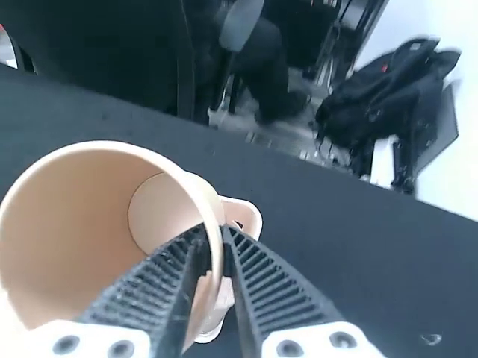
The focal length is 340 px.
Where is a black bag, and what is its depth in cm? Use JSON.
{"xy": [374, 104], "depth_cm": 118.0}
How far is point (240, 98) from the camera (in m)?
1.554
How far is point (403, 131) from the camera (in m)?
1.182
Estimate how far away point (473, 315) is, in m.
0.367
